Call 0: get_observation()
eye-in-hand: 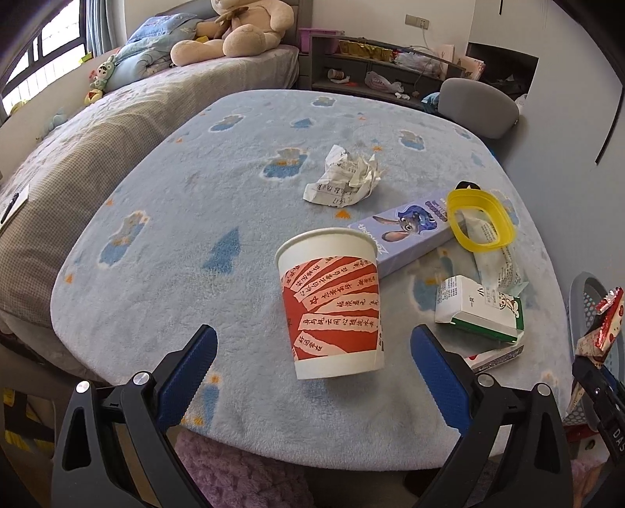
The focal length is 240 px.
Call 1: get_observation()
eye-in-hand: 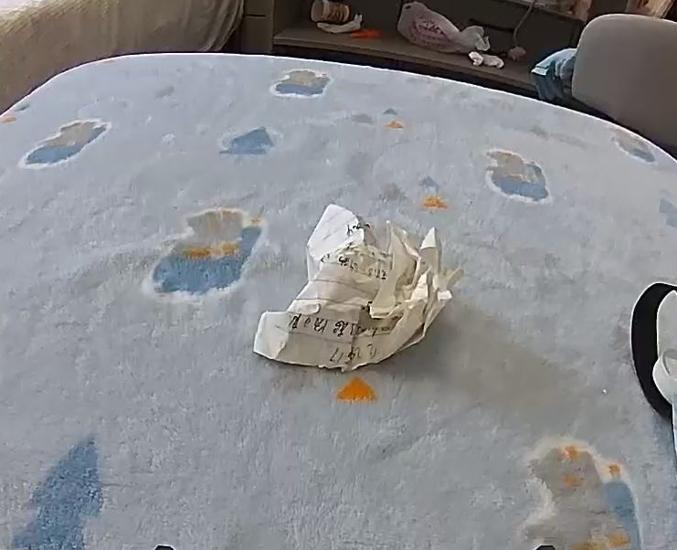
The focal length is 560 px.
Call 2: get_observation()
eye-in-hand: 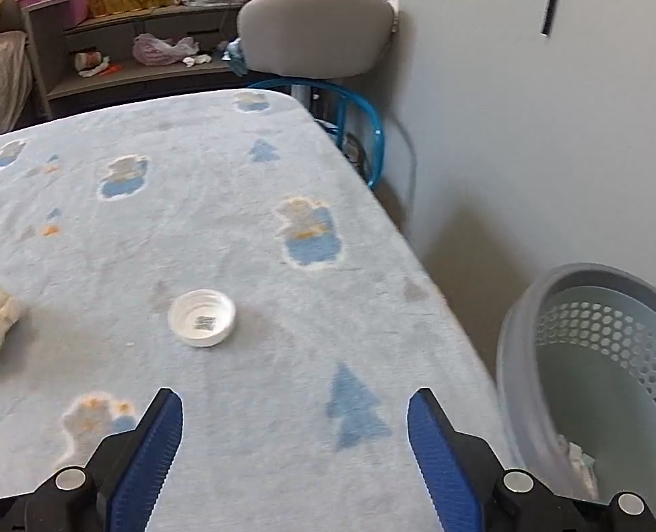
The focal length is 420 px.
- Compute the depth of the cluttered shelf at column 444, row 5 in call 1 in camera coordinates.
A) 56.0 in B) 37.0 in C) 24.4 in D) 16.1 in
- A) 56.0 in
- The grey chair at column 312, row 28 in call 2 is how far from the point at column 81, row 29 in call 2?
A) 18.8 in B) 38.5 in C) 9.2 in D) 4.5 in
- B) 38.5 in
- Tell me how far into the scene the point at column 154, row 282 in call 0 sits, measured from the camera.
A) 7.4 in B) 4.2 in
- A) 7.4 in
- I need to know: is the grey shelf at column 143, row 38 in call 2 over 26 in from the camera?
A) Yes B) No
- A) Yes
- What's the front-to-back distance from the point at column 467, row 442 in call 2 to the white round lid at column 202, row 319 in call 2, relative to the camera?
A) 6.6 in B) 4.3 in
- A) 6.6 in
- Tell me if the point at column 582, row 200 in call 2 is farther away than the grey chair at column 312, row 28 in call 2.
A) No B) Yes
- A) No
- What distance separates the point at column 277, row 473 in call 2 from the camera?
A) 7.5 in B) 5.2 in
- A) 7.5 in
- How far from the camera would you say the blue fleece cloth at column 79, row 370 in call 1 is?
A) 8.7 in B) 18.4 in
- A) 8.7 in
